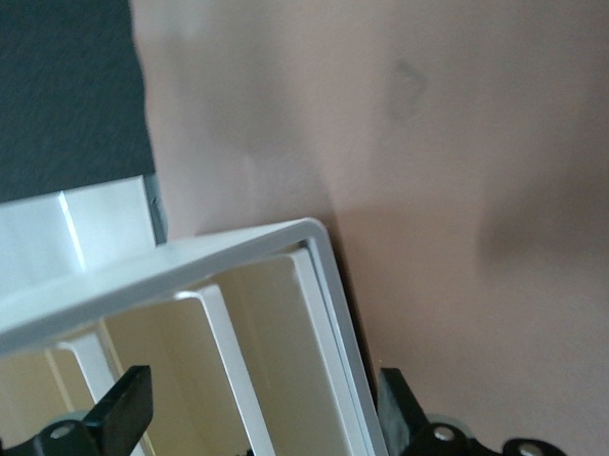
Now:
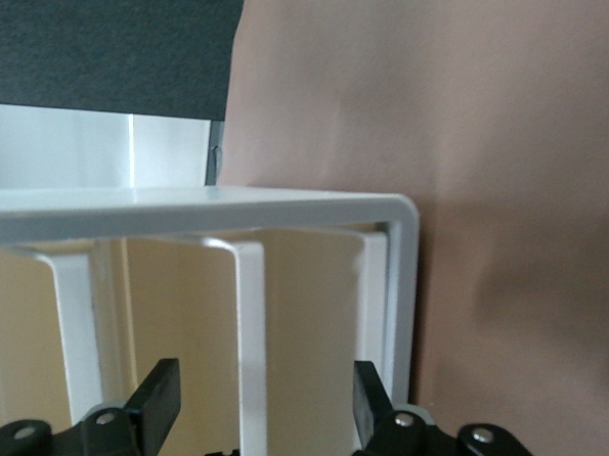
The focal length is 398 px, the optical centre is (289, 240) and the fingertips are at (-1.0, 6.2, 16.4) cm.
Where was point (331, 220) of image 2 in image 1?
[262, 252]
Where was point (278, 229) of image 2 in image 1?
[227, 269]
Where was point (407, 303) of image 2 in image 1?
[340, 294]
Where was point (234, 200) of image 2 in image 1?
[188, 260]
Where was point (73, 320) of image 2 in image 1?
[98, 384]
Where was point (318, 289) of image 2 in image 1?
[272, 305]
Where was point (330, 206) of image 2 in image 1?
[260, 241]
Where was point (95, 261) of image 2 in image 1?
[101, 335]
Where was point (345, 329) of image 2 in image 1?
[302, 330]
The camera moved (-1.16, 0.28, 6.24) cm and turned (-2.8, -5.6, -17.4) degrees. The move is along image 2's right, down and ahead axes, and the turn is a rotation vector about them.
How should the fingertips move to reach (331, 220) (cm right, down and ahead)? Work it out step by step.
Match in image 1: (262, 252)
Lens distortion: small
Corrected for the turn = (262, 252) rotated by (2.8, 5.6, 17.4) degrees = (301, 230)
Shift in x = 301 - 331 = -30 px
Pixels from centre = 301 - 289 = 12 px
Depth = (focal length * move right - pixels from centre * move ahead) / shift = (398 * (-1.16) - 12 * 6.24) / (-30) = (-461.68 - 74.88) / (-30) = -536.56 / (-30) = 17.9 cm
Right of the camera = (x - centre x) * depth / focal length = (331 - 289) * 17.9 / 398 = 1.9 cm
Down from the camera = (y - centre y) * depth / focal length = (220 - 240) * 17.9 / 398 = -0.9 cm
From the fingertips = (right, down, depth) - fingertips = (1.9, -0.9, 17.9) - (-1.0, 6.2, 16.4) = (2.9, -7.1, 1.5) cm
Between the fingers? no
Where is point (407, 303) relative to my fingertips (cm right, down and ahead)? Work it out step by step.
Match in image 1: (340, 294)
Lens distortion: small
Corrected for the turn = (340, 294) rotated by (2.8, 5.6, 17.4) degrees = (363, 294)
Shift in x = 363 - 407 = -44 px
Pixels from centre = 363 - 289 = 74 px
Depth = (focal length * move right - pixels from centre * move ahead) / shift = (398 * (-1.16) - 74 * 6.24) / (-44) = (-461.68 - 461.76) / (-44) = -923.44 / (-44) = 21.0 cm
Right of the camera = (x - centre x) * depth / focal length = (407 - 289) * 21.0 / 398 = 6.2 cm
Down from the camera = (y - centre y) * depth / focal length = (303 - 240) * 21.0 / 398 = 3.3 cm
From the fingertips = (right, down, depth) - fingertips = (6.2, 3.3, 21.0) - (-1.0, 6.2, 16.4) = (7.2, -2.9, 4.6) cm
Between the fingers? no
